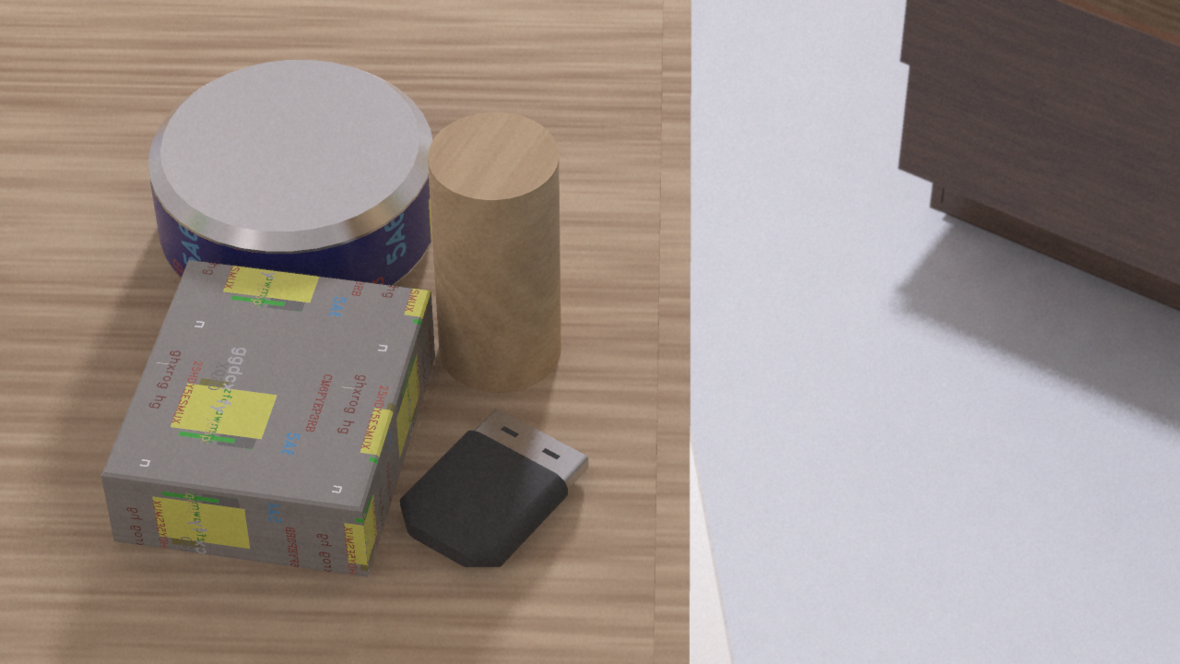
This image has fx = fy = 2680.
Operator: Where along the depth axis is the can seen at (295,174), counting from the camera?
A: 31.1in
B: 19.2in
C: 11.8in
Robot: A: 31.1in
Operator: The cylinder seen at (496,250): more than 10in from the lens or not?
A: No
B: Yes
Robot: B: Yes
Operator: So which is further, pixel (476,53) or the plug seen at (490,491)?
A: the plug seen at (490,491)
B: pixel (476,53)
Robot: B: pixel (476,53)
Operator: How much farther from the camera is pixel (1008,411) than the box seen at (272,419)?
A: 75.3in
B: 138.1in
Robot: A: 75.3in
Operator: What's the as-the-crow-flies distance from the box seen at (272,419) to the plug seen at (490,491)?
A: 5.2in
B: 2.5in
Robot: B: 2.5in
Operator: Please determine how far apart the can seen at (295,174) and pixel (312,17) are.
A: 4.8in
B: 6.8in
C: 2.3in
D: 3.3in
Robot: A: 4.8in
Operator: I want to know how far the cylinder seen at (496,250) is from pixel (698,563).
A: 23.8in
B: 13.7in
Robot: A: 23.8in
